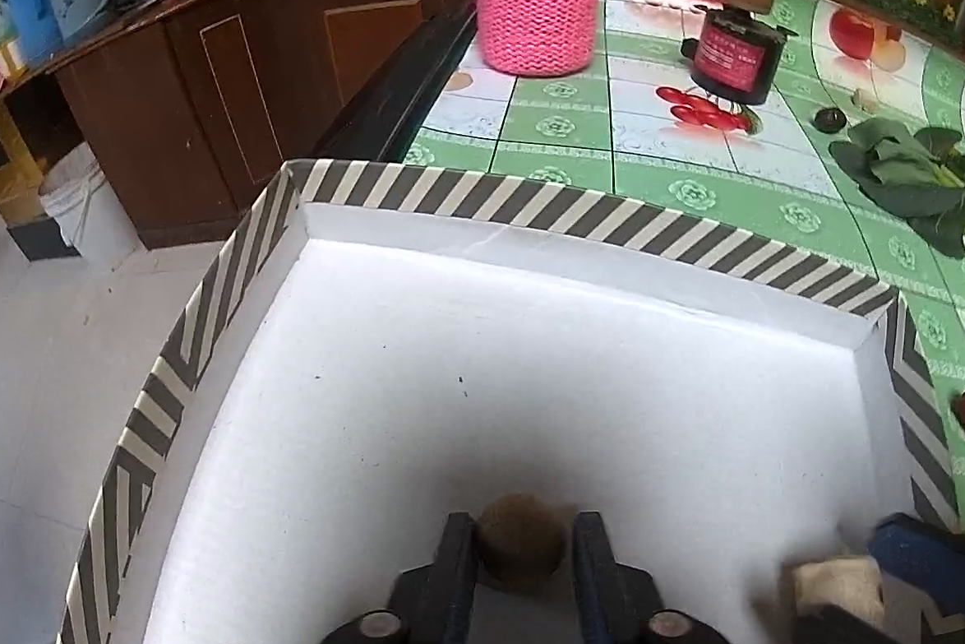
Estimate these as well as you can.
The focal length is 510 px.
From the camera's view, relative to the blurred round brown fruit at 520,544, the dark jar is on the right.
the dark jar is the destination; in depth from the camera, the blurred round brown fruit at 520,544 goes farther
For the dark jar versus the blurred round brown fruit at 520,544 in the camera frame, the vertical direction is up.
